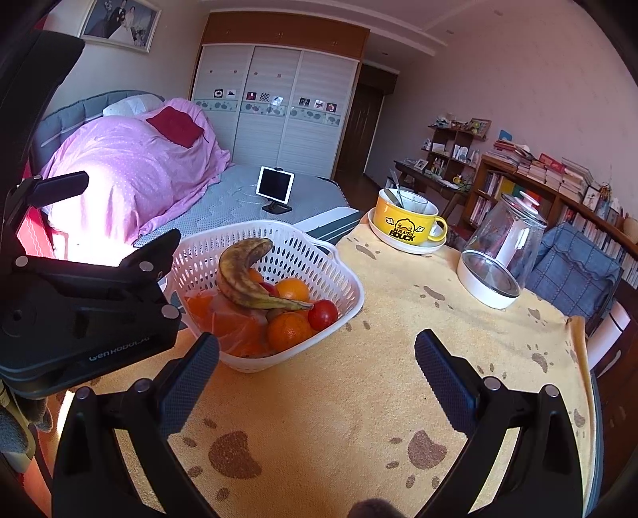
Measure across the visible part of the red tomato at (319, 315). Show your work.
Actual size ≈ 2.8 cm
Edges: (309, 323), (335, 305)
Size in pixels = √((335 − 309)² + (323 − 305)²) = 32 px
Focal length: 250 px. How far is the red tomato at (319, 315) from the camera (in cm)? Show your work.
Depth = focal length × actual size ÷ size in pixels = 250 × 2.8 ÷ 32 = 21.9 cm
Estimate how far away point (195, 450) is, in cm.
12.8
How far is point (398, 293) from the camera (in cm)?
33.8
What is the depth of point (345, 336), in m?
0.27
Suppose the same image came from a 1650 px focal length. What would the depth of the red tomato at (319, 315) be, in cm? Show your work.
Depth = focal length × actual size ÷ size in pixels = 1650 × 2.8 ÷ 32 = 144.4 cm
